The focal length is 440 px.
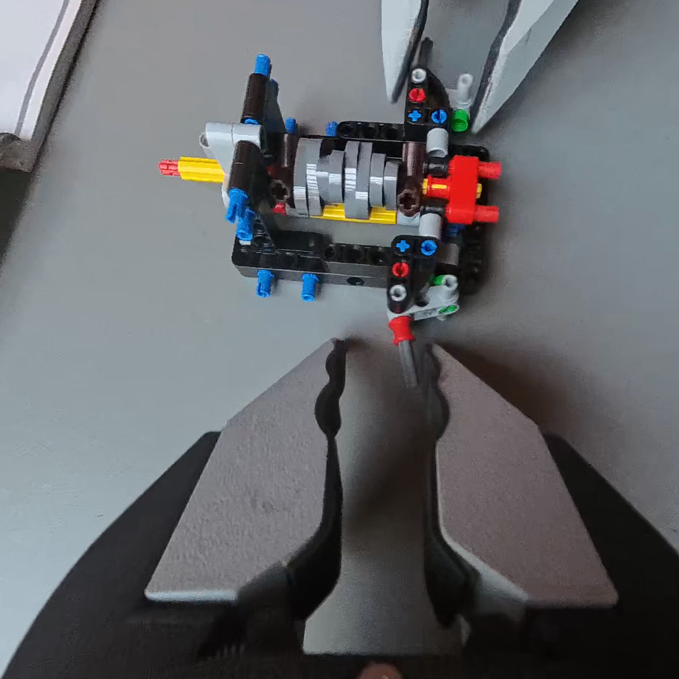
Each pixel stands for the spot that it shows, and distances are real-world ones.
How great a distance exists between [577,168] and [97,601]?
0.20m

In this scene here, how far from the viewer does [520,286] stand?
159mm

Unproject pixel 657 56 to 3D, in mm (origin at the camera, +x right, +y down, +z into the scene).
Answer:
(136, -118, 186)

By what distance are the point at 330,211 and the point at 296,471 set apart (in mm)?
101

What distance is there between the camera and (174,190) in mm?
183

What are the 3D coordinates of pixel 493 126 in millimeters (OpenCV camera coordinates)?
(64, -84, 181)

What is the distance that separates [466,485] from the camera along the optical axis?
0.251ft

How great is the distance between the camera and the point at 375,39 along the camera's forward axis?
0.20 meters

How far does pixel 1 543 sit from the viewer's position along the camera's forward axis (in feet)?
0.47

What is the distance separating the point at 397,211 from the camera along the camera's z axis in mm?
150

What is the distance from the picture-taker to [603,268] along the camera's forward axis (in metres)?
0.16

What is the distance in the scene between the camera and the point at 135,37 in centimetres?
20.8

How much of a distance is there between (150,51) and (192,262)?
0.10 metres

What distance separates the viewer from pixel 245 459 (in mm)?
87

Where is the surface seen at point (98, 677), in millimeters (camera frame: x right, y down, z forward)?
(-30, 43, 54)
